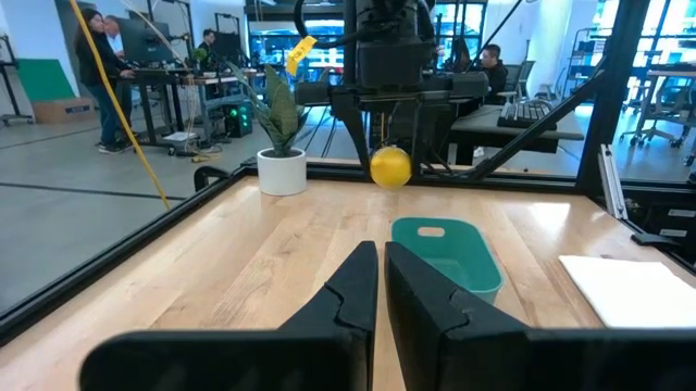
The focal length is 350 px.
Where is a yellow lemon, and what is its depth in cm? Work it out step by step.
Position in the image: (389, 164)
Opposite edges: (390, 147), (390, 188)
Apparent size = 188 - 147 = 41 px
Actual size ≈ 4.2 cm
Distance = focal length * actual size / apparent size = 350 * 4.2 / 41 = 35.9 cm
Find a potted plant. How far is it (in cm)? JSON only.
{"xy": [281, 115], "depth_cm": 63.5}
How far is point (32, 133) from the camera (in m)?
4.802
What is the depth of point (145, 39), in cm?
355.6
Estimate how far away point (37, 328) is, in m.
0.335
